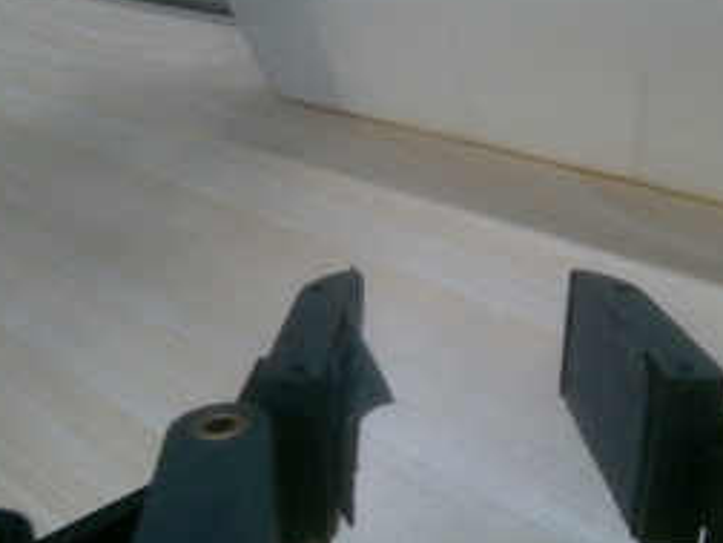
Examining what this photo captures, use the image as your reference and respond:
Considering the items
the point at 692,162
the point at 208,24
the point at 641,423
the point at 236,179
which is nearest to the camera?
the point at 641,423

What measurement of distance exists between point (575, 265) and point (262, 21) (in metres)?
0.140

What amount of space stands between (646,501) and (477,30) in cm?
14.3

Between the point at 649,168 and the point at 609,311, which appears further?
the point at 649,168

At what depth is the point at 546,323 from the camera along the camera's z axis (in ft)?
0.578

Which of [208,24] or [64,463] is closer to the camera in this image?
[64,463]

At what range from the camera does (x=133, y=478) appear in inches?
7.08

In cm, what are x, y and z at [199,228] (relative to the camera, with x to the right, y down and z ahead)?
(-6.0, -1.6, 23.7)

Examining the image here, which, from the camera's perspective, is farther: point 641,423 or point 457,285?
point 457,285

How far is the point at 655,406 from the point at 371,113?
0.610 ft

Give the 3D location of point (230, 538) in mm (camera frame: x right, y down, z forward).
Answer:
(-11, 23, 55)

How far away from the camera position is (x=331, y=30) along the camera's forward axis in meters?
0.212

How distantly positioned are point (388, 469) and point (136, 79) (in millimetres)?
242

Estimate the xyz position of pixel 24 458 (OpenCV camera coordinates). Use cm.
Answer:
(-10.1, 5.6, 19.3)

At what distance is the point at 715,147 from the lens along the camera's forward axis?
167 mm

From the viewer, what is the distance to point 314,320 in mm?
89

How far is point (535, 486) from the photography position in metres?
0.150

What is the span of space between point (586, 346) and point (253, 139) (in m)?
0.197

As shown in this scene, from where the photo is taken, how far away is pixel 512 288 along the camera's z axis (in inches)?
7.34

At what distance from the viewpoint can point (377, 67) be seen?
0.705 ft

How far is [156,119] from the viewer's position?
0.290 metres

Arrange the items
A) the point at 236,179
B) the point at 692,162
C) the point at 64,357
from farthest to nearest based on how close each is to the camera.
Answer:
1. the point at 236,179
2. the point at 64,357
3. the point at 692,162

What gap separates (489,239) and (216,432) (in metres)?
0.145
